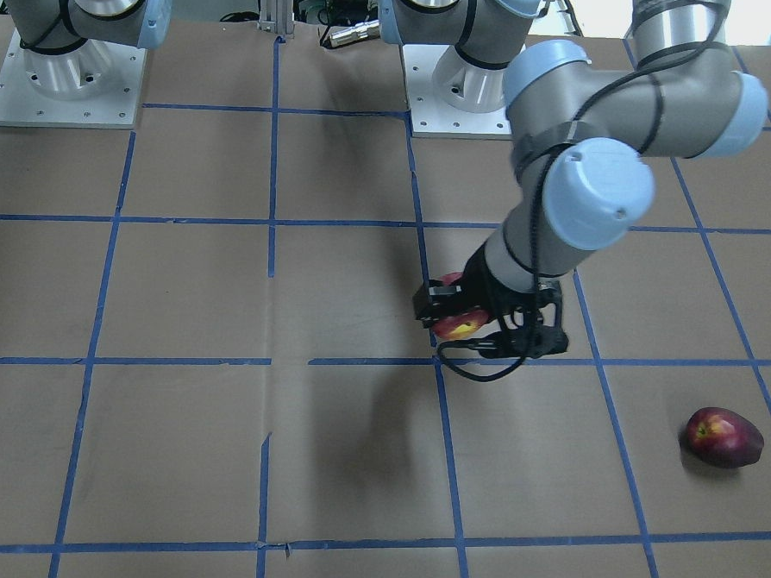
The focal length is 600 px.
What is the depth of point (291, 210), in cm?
98.4
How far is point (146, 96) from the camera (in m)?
1.092
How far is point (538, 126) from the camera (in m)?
0.547
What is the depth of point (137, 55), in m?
1.122
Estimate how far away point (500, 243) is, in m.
0.967
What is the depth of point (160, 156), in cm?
102.8
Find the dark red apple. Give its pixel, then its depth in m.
(721, 437), 0.761 m
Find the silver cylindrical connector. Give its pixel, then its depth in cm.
(360, 31), 117.9 cm
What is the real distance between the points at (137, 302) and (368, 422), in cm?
38.1
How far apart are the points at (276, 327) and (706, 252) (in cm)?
71.3
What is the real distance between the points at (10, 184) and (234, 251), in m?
0.392
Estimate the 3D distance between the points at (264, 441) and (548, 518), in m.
0.378
